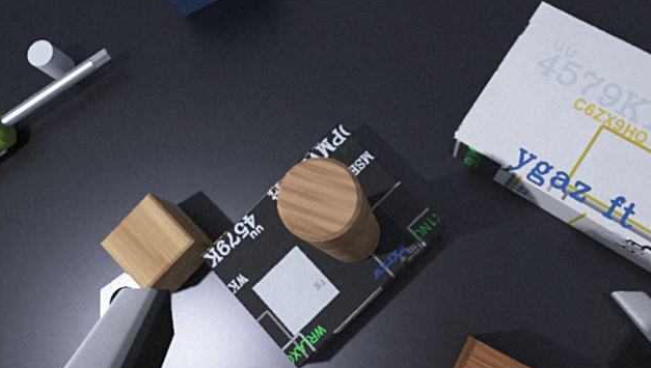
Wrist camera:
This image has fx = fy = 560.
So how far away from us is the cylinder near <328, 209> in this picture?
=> 0.167 meters.
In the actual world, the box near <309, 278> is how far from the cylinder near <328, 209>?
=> 0.093 meters.
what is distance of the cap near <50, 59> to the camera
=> 0.299 meters.
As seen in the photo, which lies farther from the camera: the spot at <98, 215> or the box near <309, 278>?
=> The spot at <98, 215>.
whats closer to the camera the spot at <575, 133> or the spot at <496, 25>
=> The spot at <575, 133>.
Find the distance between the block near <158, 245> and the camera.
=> 0.255 meters.
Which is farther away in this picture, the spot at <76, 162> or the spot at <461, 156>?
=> The spot at <76, 162>.
